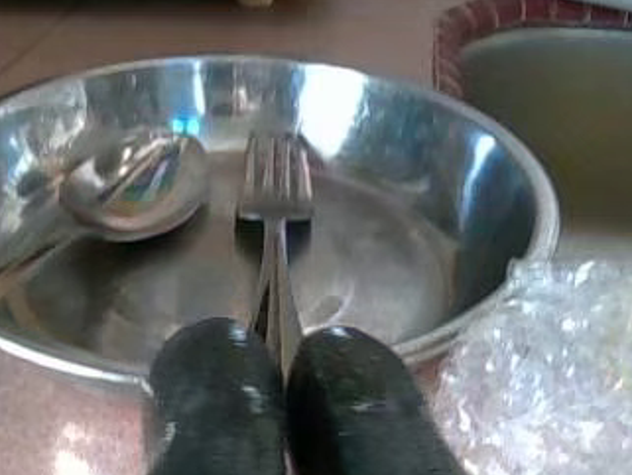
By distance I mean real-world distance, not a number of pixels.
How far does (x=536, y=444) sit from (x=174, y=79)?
0.570 ft

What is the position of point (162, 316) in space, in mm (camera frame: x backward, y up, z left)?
(-210, -21, 42)

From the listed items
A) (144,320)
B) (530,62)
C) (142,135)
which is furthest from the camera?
(530,62)

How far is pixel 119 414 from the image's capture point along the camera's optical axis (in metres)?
0.172

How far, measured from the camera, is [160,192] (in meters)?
0.230

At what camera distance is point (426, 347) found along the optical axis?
15.3cm

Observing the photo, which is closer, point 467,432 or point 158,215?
point 467,432

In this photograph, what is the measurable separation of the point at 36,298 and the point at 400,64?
0.220m

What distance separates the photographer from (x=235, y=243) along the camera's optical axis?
0.236 metres

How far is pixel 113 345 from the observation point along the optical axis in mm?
198

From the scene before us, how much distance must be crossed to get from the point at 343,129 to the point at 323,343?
0.568 feet

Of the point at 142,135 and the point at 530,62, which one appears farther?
the point at 530,62

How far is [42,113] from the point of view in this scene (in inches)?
9.23

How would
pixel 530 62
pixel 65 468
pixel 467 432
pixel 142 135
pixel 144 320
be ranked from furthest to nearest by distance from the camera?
pixel 530 62
pixel 142 135
pixel 144 320
pixel 65 468
pixel 467 432

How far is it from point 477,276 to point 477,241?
0.62 inches

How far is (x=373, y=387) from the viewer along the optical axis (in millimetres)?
83

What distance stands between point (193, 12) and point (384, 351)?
332mm

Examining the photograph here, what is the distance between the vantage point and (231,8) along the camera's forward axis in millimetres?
404

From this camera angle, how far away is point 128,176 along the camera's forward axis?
8.96 inches

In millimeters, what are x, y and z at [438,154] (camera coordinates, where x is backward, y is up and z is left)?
(-247, 24, -36)

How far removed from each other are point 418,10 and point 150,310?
26.9 centimetres

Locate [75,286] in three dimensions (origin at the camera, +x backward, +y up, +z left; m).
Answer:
(-0.204, -0.013, 0.064)

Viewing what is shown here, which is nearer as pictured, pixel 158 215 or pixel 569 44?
pixel 158 215
